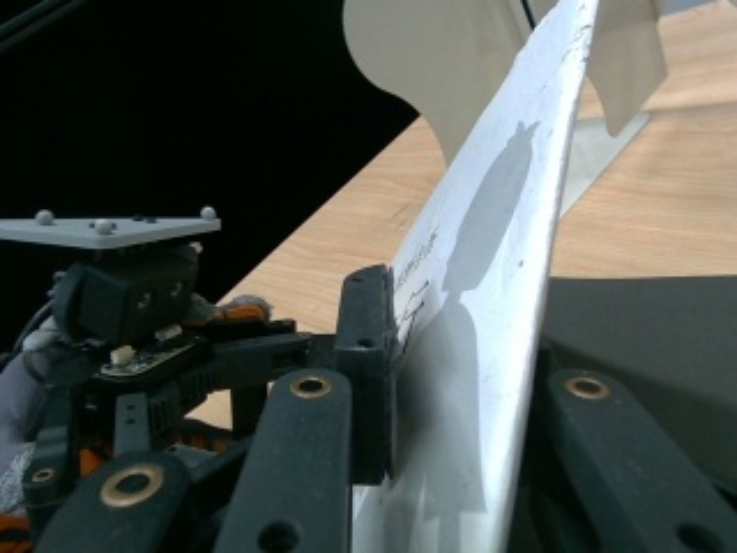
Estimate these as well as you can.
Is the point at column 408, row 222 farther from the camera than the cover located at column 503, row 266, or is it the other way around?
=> Looks like the point at column 408, row 222.
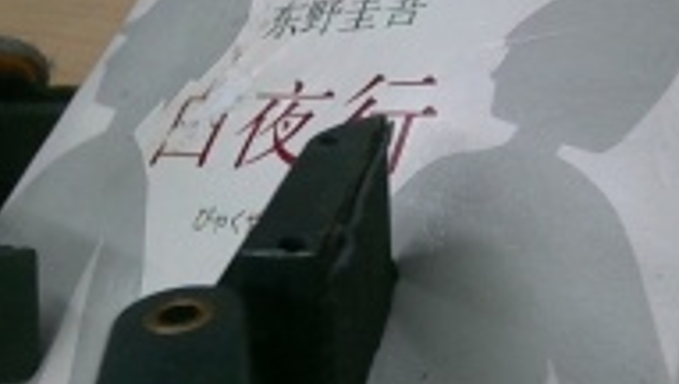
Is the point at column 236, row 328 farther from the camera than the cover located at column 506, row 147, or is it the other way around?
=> Looks like the cover located at column 506, row 147.
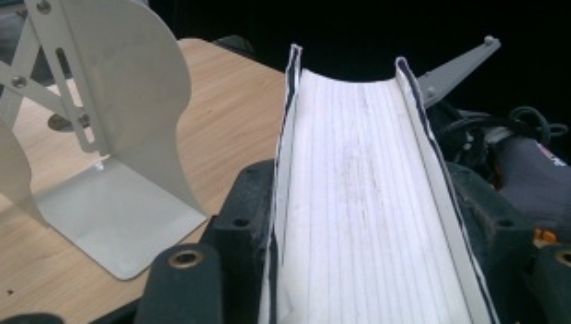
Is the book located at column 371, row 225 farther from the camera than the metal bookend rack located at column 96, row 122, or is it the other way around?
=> Looks like the metal bookend rack.
